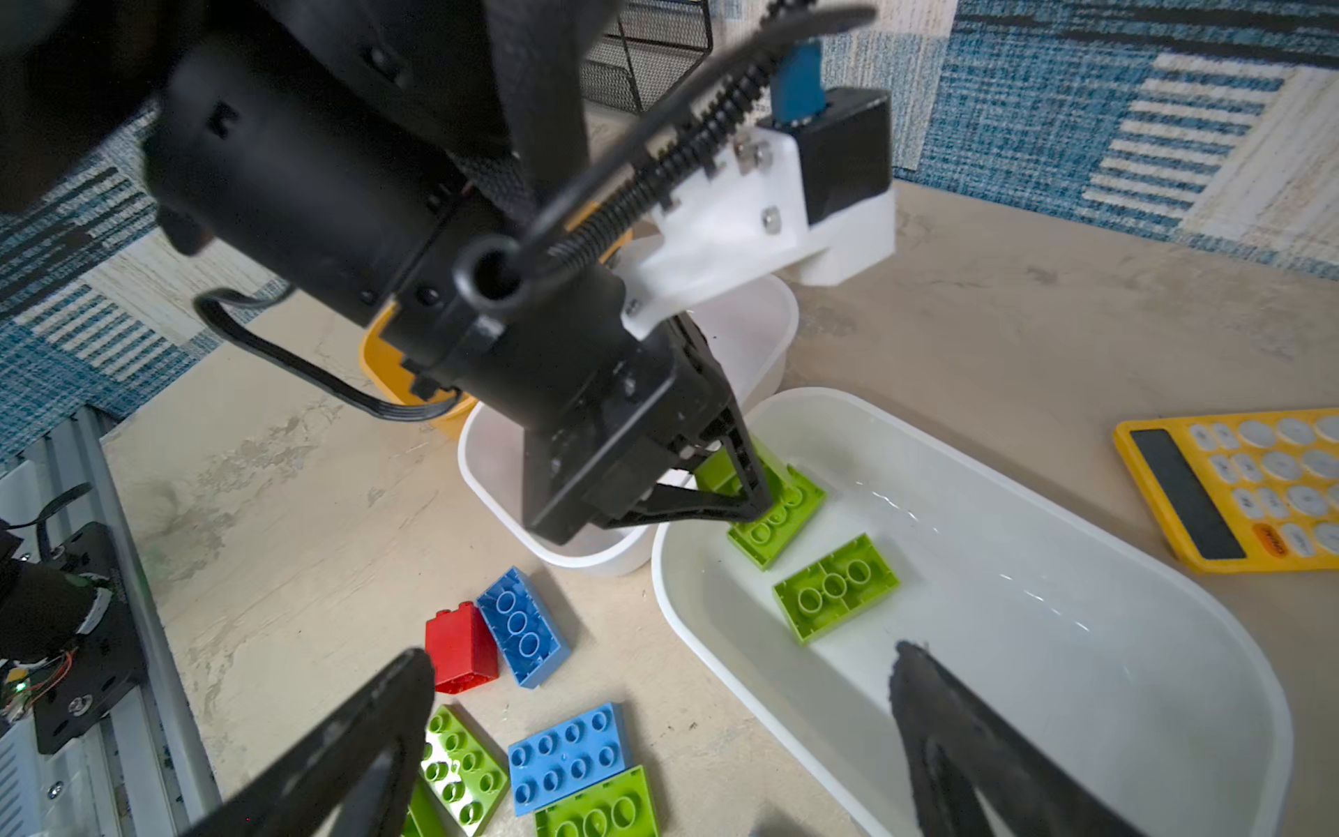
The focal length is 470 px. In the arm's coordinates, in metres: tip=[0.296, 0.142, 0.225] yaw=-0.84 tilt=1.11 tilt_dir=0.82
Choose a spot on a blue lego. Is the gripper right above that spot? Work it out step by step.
Blue lego: at (523, 626)
Spot straight below the gripper: (730, 743)
Error right in the picture ≈ -0.128 m
Error up in the picture ≈ 0.062 m
Picture right, in the arm's axes = (cos(yaw), sin(yaw)) = (cos(-0.84), sin(-0.84)) = (0.667, -0.745)
Picture up, in the arm's axes = (-sin(yaw), cos(yaw)) = (0.745, 0.667)
Move = error right · picture right + error up · picture up = -0.128 · (0.667, -0.745) + 0.062 · (0.745, 0.667) = (-0.039, 0.137) m
Target = tip + move = (0.296, 0.142) + (-0.039, 0.137) = (0.257, 0.279) m
Length of the move = √((-0.039)² + 0.137²) = 0.142 m
Lined up (within 0.02 m)? 0.142 ≥ 0.02, so no
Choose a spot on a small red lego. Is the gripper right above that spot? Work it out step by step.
Small red lego: at (457, 640)
Spot straight below the gripper: (730, 743)
Error right in the picture ≈ -0.161 m
Error up in the picture ≈ 0.052 m
Picture right, in the arm's axes = (cos(yaw), sin(yaw)) = (cos(-0.84), sin(-0.84)) = (0.667, -0.745)
Picture up, in the arm's axes = (-sin(yaw), cos(yaw)) = (0.745, 0.667)
Move = error right · picture right + error up · picture up = -0.161 · (0.667, -0.745) + 0.052 · (0.745, 0.667) = (-0.069, 0.155) m
Target = tip + move = (0.296, 0.142) + (-0.069, 0.155) = (0.227, 0.297) m
Length of the move = √((-0.069)² + 0.155²) = 0.170 m
Lined up (within 0.02 m)? 0.170 ≥ 0.02, so no
